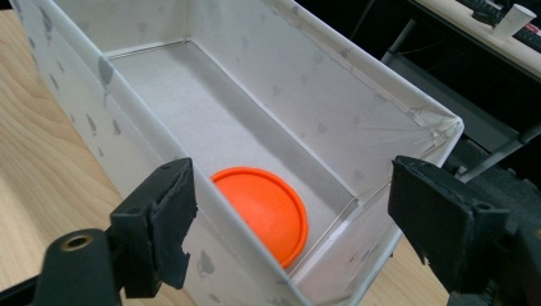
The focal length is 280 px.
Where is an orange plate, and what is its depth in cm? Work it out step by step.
Position in the image: (266, 200)
Edge pixels: (237, 167), (303, 246)
Size in the image = √((303 - 237)² + (246 - 167)²) = 103 px
Actual size ≈ 13.4 cm
Depth = focal length × actual size / size in the image = 280 × 13.4 / 103 = 36.4 cm
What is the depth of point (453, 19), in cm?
86.4
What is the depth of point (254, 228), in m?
0.343
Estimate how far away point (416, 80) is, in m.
1.507
